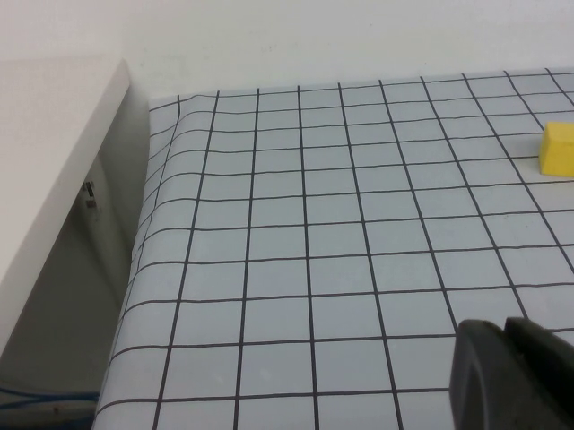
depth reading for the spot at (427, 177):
0.522 meters.
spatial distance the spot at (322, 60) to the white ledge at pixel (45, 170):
0.349 meters.
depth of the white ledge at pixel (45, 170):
0.473 meters.
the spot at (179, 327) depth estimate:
0.394 meters.
